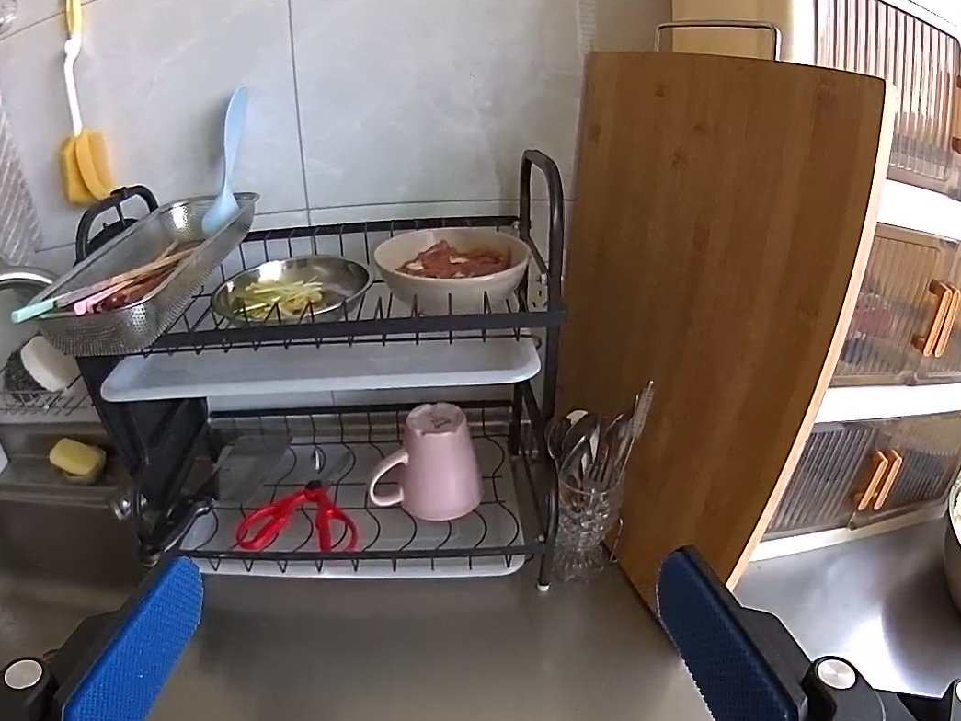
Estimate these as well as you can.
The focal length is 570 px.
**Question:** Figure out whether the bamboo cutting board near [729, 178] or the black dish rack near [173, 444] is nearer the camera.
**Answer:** bamboo cutting board

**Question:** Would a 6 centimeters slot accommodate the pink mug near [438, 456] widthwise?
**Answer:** No.

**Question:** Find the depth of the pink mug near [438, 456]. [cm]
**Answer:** 56.0

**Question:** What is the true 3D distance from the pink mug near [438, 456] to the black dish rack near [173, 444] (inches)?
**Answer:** 12.1

